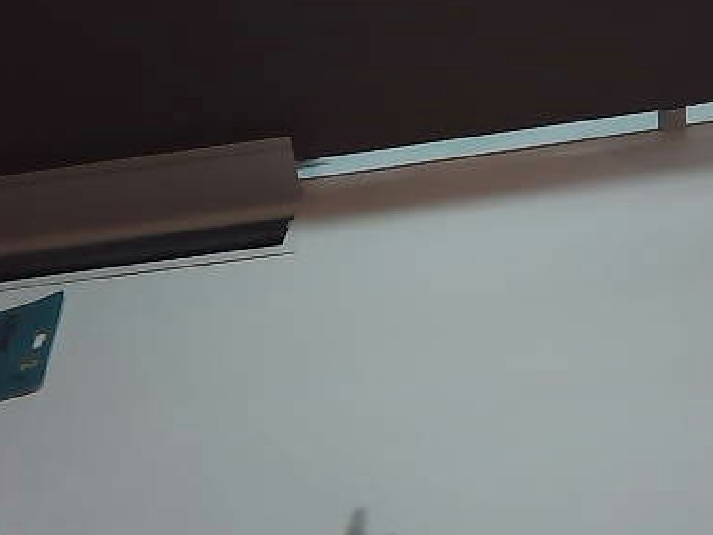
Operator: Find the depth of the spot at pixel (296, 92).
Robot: Around 716mm
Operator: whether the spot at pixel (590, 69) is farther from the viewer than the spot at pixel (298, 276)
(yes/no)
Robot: Yes
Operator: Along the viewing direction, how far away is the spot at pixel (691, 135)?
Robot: Around 682mm
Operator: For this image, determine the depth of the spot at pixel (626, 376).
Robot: Around 408mm
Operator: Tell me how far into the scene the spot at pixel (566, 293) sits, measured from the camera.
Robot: Around 492mm
